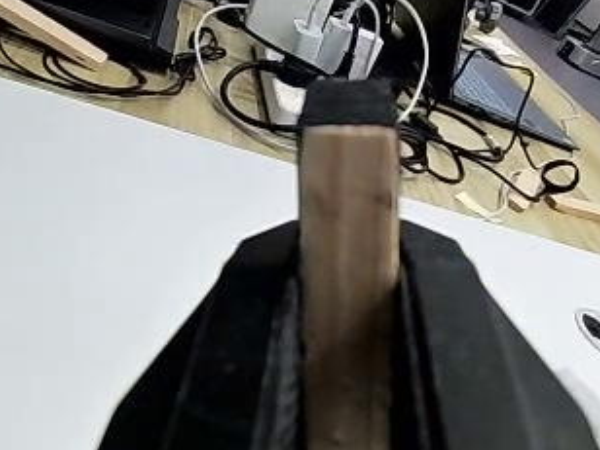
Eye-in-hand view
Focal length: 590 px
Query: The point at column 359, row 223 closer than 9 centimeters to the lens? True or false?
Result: true
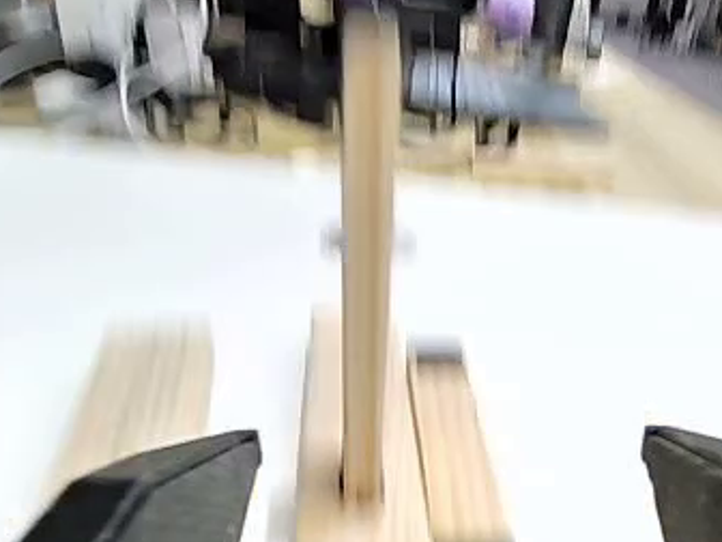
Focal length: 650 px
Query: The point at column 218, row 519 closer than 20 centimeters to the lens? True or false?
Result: true
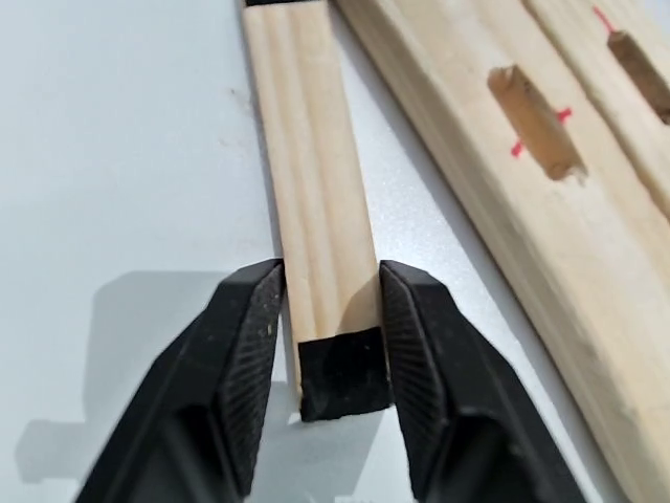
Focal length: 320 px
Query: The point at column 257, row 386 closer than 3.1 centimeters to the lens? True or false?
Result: false
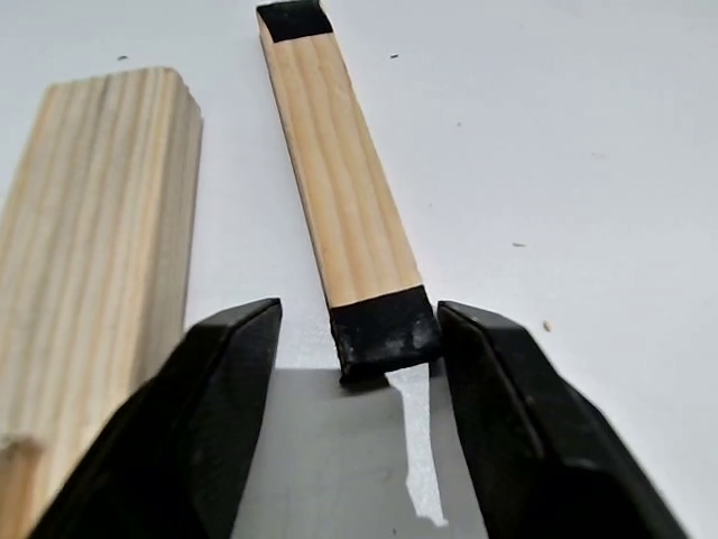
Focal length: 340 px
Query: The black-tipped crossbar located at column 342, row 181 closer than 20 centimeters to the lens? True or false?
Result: true
